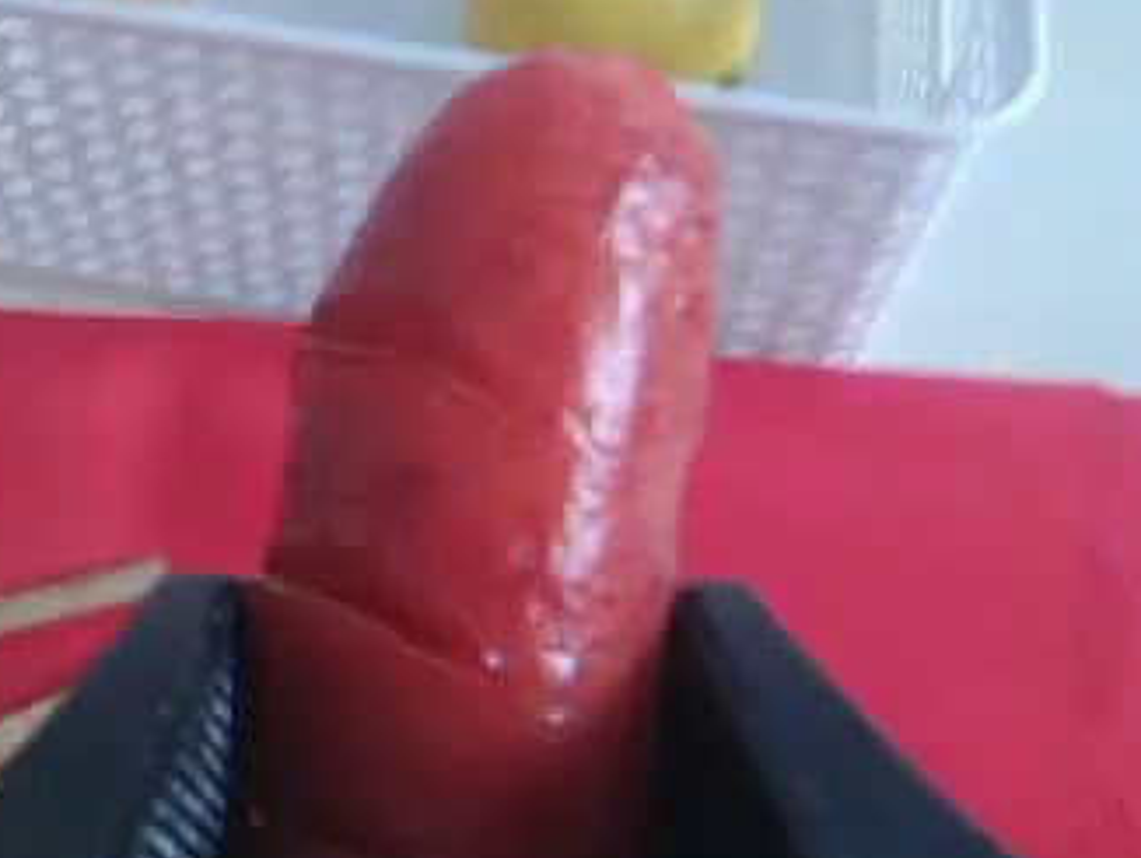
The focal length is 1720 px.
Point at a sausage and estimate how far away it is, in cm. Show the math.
Position in the image: (502, 362)
Opposite edges: (261, 586), (667, 603)
Apparent size = sqrt((667 - 261)^2 + (603 - 586)^2) = 406 px
True size ≈ 2.4 cm
Depth = focal length * true size / apparent size = 1720 * 2.4 / 406 = 10.2 cm
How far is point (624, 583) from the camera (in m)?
0.10
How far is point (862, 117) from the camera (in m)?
0.27
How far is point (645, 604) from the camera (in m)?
0.10
